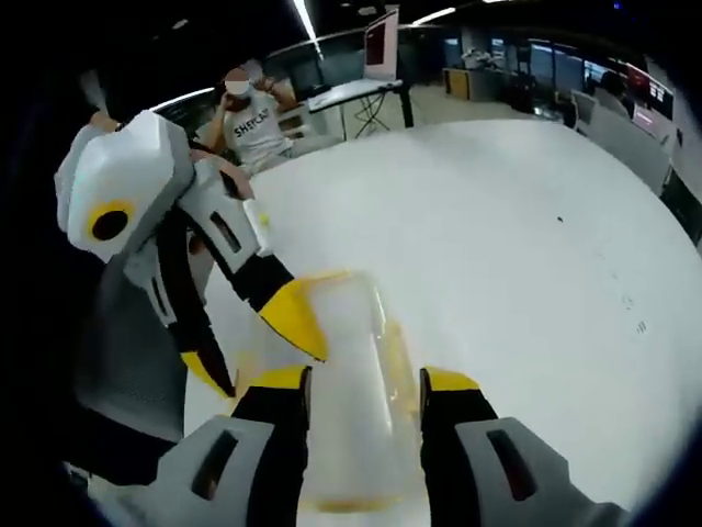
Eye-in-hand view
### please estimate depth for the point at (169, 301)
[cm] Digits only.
11.3

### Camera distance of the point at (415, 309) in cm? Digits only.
23.2

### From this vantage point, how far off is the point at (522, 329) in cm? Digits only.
18.4

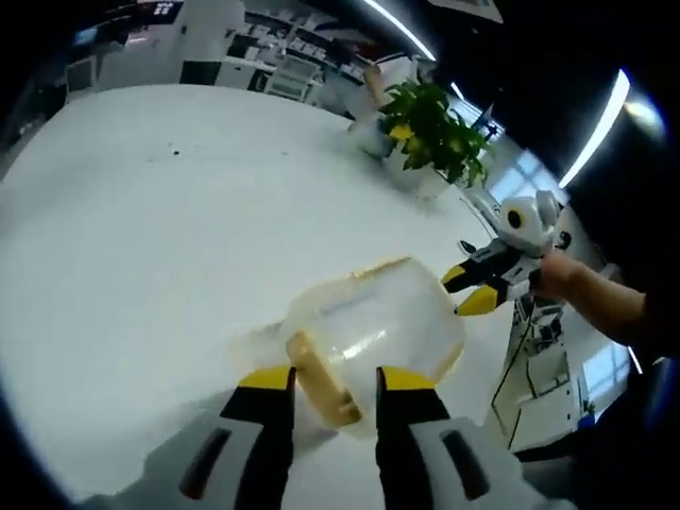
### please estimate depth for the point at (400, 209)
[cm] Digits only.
50.6

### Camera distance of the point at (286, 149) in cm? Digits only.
42.3

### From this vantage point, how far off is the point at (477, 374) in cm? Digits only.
29.1

